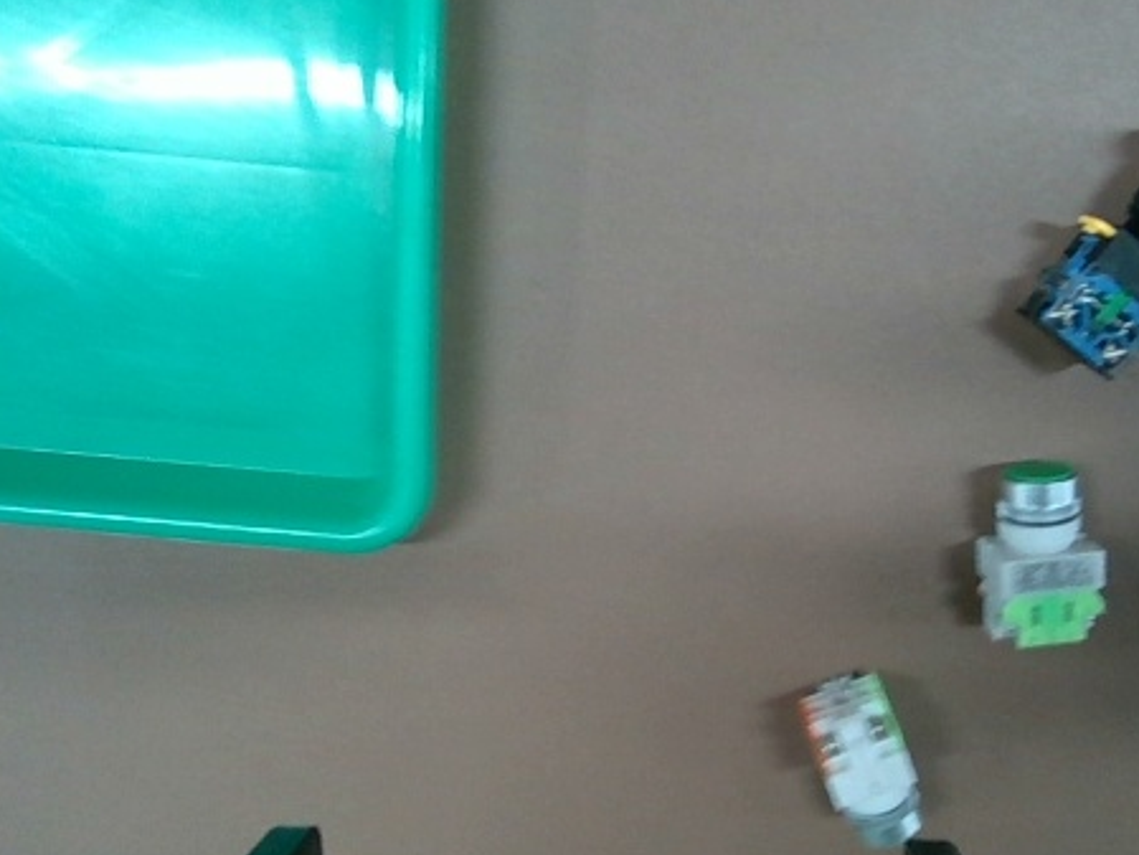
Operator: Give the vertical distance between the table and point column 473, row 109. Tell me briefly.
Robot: It's 0 millimetres up.
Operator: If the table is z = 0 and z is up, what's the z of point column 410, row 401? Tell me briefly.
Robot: It's 28 millimetres up.
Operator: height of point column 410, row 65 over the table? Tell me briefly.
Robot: It's 28 millimetres up.
